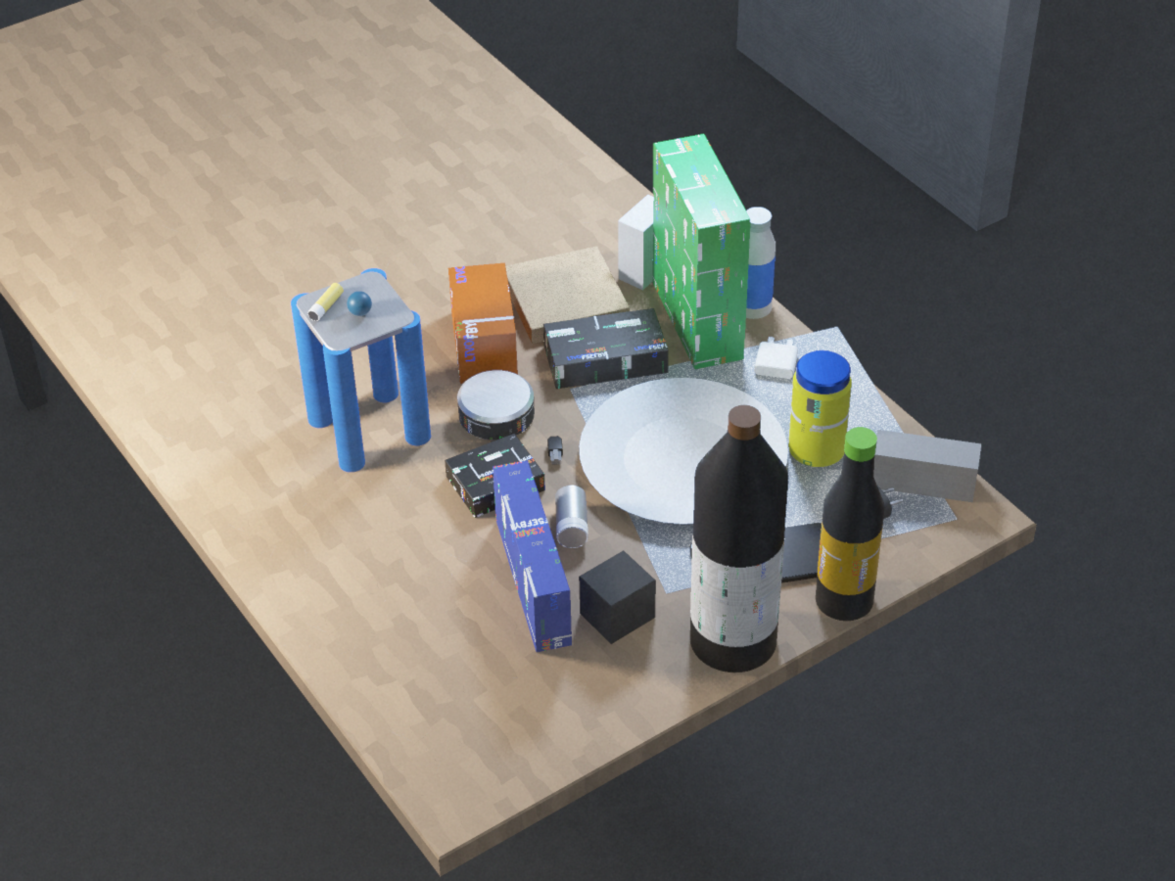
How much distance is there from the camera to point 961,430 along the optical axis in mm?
3620

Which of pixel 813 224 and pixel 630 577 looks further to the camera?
pixel 813 224

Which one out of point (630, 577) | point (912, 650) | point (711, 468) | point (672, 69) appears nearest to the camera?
point (711, 468)

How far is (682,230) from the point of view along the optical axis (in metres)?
2.36

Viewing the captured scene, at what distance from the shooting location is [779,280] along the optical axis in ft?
12.83

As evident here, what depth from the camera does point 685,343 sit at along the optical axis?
2.45 meters

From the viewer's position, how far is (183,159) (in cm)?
274.1

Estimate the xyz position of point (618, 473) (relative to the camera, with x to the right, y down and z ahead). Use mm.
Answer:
(33, 36, 2308)

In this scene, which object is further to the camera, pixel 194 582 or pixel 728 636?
pixel 194 582

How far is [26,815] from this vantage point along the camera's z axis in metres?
3.08

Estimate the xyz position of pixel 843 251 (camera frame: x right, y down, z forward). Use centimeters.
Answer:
(47.7, -35.3, 396.8)

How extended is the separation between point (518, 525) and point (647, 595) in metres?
0.15

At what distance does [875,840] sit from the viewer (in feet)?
9.92

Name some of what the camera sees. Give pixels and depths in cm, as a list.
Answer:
- block [926, 465]: 225.7 cm
- jar [820, 408]: 225.3 cm

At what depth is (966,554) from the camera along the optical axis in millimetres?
2226

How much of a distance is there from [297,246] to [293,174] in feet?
0.48

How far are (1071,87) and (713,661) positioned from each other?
2.56 meters

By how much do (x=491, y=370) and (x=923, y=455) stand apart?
502 mm
